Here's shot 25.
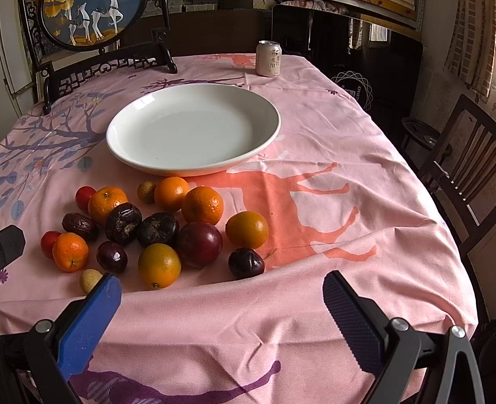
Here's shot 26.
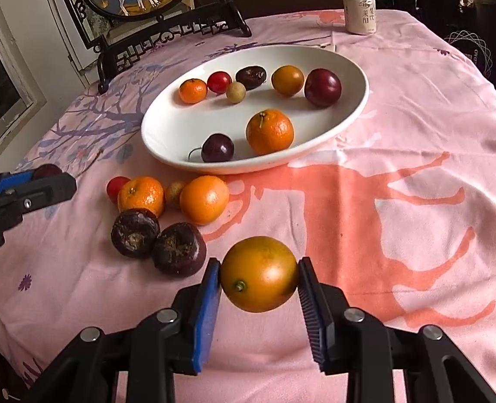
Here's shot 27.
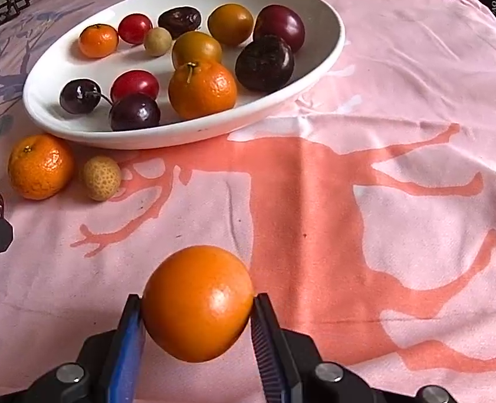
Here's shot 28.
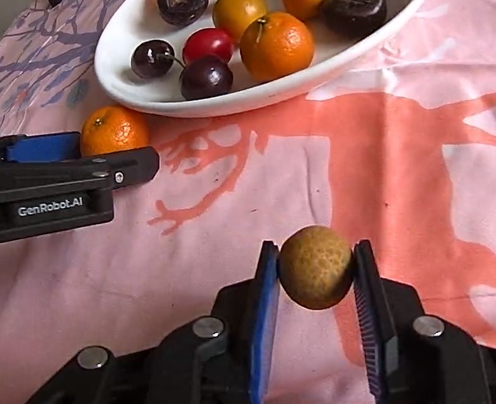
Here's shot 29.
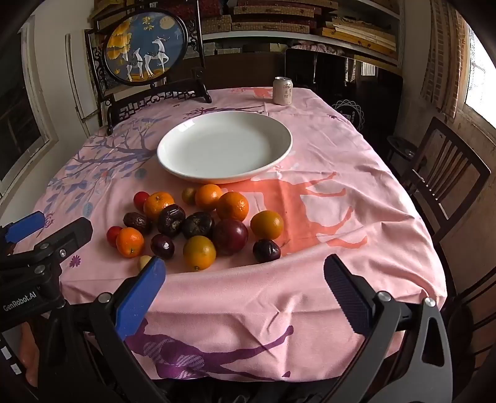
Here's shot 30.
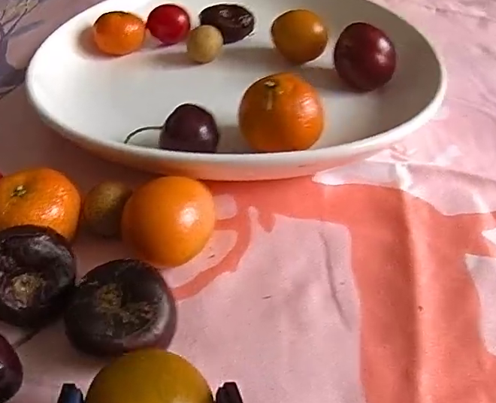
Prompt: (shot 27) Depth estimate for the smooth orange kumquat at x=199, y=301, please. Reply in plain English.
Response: It's about 0.105 m away.

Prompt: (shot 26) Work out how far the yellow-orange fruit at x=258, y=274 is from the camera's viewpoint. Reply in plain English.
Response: 0.106 m from the camera.

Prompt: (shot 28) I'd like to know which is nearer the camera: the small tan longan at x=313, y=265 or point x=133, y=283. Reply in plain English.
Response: The small tan longan at x=313, y=265 is nearer the lens.

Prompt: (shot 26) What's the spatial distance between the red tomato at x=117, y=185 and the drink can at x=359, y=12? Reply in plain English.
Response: It comes to 0.503 m.

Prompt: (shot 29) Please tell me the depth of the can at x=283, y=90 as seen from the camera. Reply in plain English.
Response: Somewhere near 0.525 m.

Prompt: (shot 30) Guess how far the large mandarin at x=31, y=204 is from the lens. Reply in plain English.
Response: It's 0.175 m away.

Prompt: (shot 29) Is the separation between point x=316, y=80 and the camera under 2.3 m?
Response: Yep

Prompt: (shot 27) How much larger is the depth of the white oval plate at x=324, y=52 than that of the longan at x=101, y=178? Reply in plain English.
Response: The white oval plate at x=324, y=52 is 0.042 m farther back.

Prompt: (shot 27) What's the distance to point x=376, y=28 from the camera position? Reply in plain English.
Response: About 0.299 m from the camera.

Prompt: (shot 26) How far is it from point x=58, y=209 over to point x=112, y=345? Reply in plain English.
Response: I'd say 0.304 m.

